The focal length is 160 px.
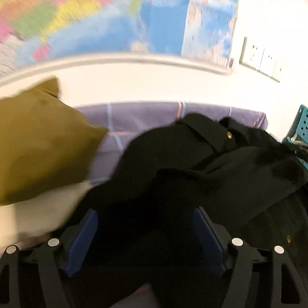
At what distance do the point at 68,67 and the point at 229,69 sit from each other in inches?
15.89

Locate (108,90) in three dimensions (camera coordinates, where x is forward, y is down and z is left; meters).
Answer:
(0.313, -0.138, 0.095)

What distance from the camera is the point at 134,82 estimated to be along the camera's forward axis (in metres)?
0.32

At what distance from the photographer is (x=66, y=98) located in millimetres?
287

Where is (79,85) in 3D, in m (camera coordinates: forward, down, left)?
(0.283, -0.145, 0.148)

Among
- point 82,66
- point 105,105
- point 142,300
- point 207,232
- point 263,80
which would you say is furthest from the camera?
point 263,80

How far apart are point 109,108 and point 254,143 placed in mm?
346

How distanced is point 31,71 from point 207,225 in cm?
37.1

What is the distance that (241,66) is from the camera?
1.218 ft

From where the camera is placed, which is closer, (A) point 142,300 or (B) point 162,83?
(A) point 142,300

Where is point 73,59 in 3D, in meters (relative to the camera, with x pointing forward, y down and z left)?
(0.244, -0.189, 0.151)

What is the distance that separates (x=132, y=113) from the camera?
1.123 feet

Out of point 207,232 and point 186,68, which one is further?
point 186,68

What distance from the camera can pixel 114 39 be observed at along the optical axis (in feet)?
0.81

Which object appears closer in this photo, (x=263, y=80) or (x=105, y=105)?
(x=105, y=105)

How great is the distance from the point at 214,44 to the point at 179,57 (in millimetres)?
108

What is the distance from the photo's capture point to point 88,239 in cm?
8.4

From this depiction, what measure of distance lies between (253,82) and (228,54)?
0.16 m

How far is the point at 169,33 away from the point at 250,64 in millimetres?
282

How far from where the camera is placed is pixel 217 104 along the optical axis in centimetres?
43.3

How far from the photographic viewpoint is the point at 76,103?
0.30 m

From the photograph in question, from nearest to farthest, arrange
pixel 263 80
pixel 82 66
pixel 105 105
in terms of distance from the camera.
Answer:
pixel 82 66 → pixel 105 105 → pixel 263 80

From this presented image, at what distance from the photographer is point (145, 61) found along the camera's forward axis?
0.984 ft
